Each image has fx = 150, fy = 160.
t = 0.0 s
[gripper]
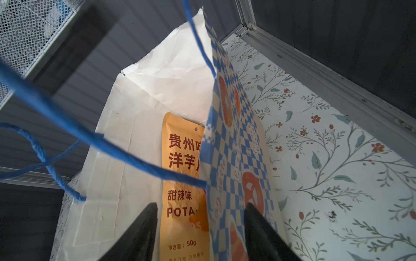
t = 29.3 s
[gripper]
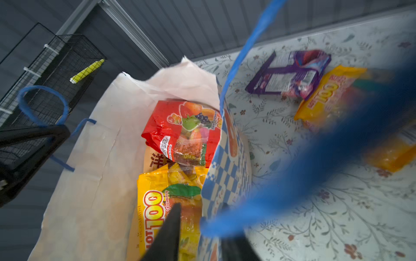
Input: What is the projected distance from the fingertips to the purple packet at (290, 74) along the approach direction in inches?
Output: 11.7 inches
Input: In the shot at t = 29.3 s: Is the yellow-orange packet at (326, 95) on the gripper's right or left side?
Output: Right
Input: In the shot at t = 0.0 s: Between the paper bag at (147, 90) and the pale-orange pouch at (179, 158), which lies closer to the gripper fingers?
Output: The pale-orange pouch
